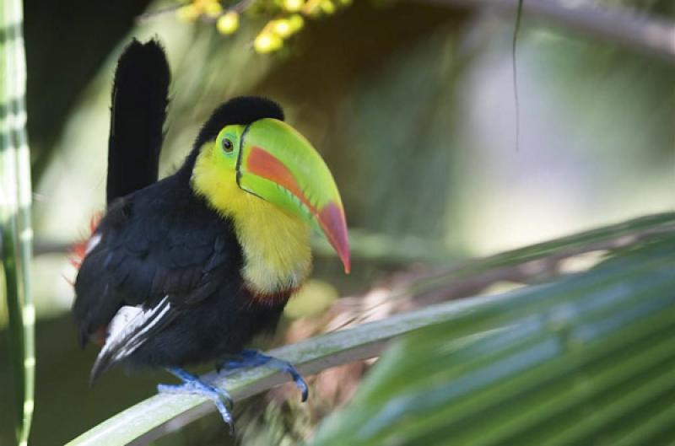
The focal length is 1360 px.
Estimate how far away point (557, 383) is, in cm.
61.8
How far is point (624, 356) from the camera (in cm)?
63.3
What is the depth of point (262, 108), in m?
0.91
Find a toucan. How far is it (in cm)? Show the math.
Pixel: (198, 232)
Endpoints: (171, 390), (222, 104)
Apparent span = sqrt((222 - 171)^2 + (390 - 104)^2) = 291 px
True span ≈ 20.5 cm
Distance = focal length * true span / apparent span = 1360 * 20.5 / 291 = 95.8 cm
